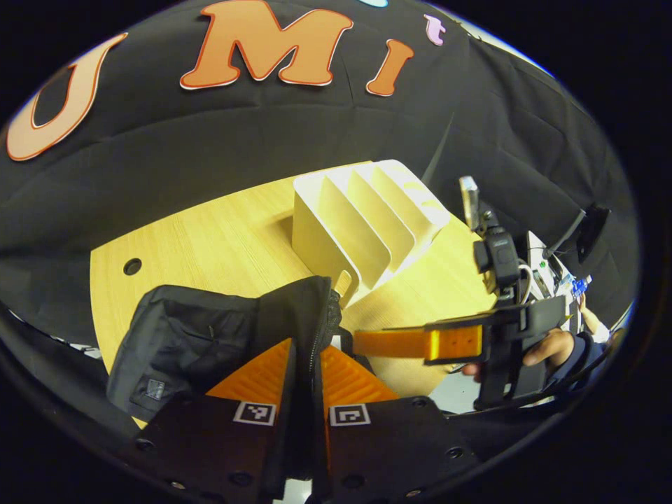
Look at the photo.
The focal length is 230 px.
1. does the camera sit more than 62 centimeters from the spot at pixel 444,183
Answer yes or no.
Yes.
2. How far apart are the spot at pixel 468,136 and the spot at pixel 430,171 in real space, point to point? Measure in centimeters. Just the number.
40.5
3. Tell me the distance from the viewpoint to the spot at pixel 468,136. Measure in centimeters. Just the number.
93.0
4. At what distance from the camera does the spot at pixel 161,180 appear? Measure in centimeters. Just the number.
39.5
5. Could you tell me how far apart the spot at pixel 444,183 and the spot at pixel 381,140 really are? Measure in centimeters. Just the number.
69.1
6. Let me know how far beyond the spot at pixel 286,222 the spot at pixel 381,140 sits along the viewing direction. Measure in centimeters. Just the number.
18.8
